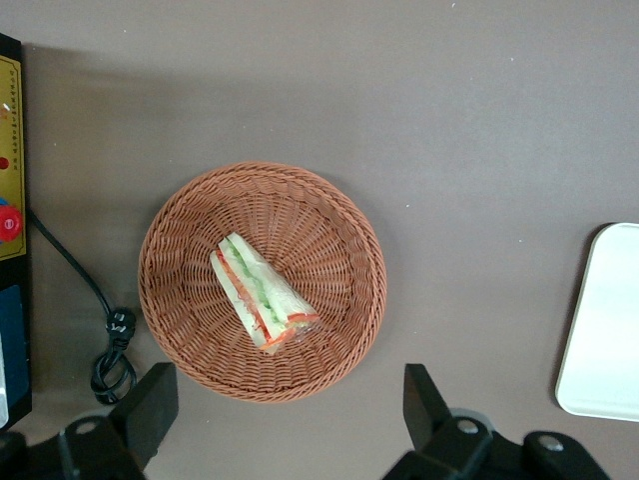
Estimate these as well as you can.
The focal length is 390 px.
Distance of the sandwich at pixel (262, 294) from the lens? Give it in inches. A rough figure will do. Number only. 16
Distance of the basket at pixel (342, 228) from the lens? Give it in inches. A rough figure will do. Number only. 18
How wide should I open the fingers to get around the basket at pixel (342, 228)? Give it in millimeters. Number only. 289
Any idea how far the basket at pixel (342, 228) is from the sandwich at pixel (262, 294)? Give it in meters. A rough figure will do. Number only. 0.13
